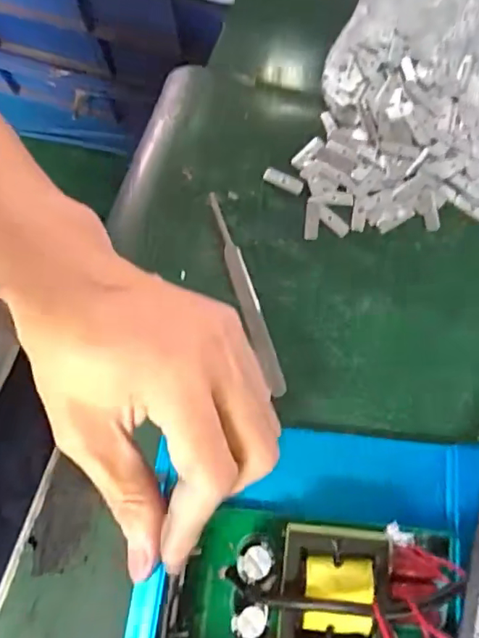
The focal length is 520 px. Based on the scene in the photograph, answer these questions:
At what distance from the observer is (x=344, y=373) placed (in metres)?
0.286

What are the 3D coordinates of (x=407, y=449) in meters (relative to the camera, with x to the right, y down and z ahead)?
(0.086, 0.065, 0.263)

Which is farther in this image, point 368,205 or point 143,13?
point 143,13

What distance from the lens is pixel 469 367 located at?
10.95 inches

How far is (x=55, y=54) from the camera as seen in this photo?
0.769m

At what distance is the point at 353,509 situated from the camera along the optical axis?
0.255m

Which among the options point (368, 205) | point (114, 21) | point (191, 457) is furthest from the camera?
point (114, 21)

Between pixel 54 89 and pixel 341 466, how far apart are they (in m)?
0.801

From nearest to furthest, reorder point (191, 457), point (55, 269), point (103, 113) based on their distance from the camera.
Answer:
point (191, 457) < point (55, 269) < point (103, 113)

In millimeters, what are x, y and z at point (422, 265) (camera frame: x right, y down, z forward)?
(110, -32, 297)

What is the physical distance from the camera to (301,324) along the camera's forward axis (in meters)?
0.292

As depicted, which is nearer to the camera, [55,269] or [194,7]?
[55,269]

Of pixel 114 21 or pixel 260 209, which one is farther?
pixel 114 21

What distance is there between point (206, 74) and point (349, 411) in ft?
0.764

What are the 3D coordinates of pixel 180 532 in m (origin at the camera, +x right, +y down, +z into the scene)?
(-0.021, 0.078, 0.204)

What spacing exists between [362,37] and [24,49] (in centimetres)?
64.8

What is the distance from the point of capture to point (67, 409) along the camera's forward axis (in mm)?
206

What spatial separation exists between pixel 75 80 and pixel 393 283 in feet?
2.352

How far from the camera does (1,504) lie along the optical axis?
388mm

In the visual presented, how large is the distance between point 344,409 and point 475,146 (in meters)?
0.186

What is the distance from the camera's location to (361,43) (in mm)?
318

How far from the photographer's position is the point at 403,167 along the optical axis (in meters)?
0.307
